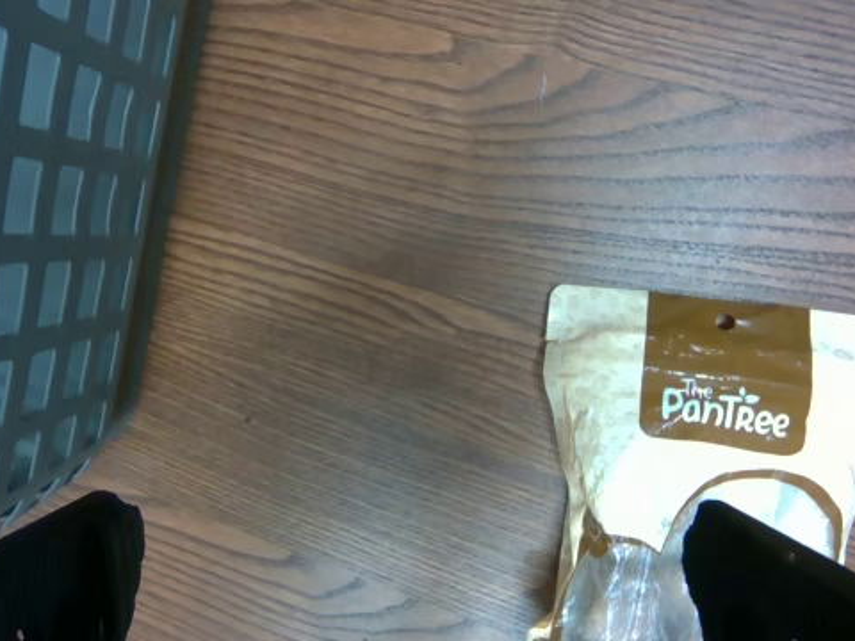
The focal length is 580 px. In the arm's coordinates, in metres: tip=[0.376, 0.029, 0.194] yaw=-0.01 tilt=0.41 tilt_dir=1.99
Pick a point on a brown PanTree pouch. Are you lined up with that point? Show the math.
Brown PanTree pouch: at (731, 401)
Spot straight below the gripper: (477, 356)
Gap right in the picture ≈ 0.111 m
Gap up in the picture ≈ -0.012 m
Picture right, in the arm's axes = (cos(yaw), sin(yaw)) = (cos(-0.01), sin(-0.01)) = (1.000, -0.010)
Picture up, in the arm's axes = (-sin(yaw), cos(yaw)) = (0.010, 1.000)
Move = gap right · picture right + gap up · picture up = 0.111 · (1.000, -0.010) + (-0.012) · (0.010, 1.000) = (0.111, -0.013) m
Target = tip + move = (0.376, 0.029) + (0.111, -0.013) = (0.487, 0.016) m
Distance to move = √(0.111² + (-0.013)²) = 0.112 m
Lined up (within 0.02 m)? 0.112 ≥ 0.02, so no
